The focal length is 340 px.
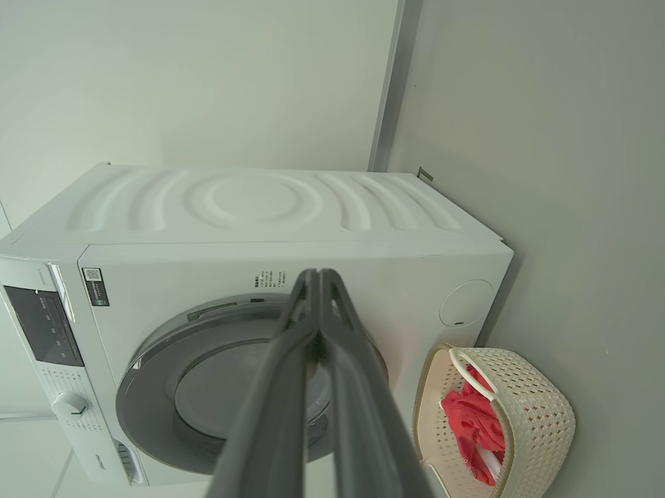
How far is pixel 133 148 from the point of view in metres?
0.864

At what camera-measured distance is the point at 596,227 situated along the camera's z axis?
18.03 inches

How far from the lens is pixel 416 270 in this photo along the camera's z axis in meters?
0.518

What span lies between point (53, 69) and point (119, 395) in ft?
2.514

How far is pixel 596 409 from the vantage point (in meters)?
0.443

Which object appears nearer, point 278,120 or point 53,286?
point 53,286

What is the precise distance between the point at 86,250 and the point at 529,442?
0.637m

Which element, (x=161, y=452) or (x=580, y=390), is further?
(x=161, y=452)

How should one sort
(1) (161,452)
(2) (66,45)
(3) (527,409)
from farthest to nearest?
(2) (66,45), (1) (161,452), (3) (527,409)

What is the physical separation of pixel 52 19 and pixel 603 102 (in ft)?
3.396

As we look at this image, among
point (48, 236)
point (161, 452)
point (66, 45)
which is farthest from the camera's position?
point (66, 45)

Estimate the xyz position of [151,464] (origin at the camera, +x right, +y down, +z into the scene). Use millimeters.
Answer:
(-364, 434, 621)

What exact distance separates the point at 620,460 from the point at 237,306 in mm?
524

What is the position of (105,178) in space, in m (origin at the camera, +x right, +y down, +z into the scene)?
(-0.471, -0.147, 0.681)

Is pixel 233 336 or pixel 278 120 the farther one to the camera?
pixel 278 120

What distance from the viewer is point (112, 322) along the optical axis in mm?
478

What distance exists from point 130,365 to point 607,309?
665mm

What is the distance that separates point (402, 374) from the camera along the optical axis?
0.605 metres

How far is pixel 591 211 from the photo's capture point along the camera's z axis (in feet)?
1.522

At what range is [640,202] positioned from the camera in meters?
0.408

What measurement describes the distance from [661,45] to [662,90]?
5.2 centimetres

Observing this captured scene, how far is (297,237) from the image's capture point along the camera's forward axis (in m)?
0.506

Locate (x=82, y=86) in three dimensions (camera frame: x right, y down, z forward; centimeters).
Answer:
(-59.3, -38.9, 78.1)
